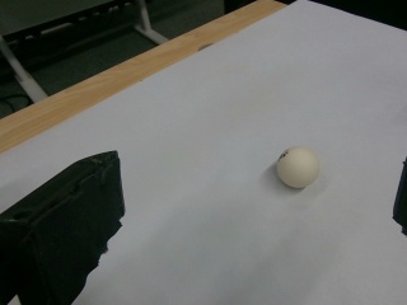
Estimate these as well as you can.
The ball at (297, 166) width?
Around 4.0 cm
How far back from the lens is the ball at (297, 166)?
Around 25.0 cm
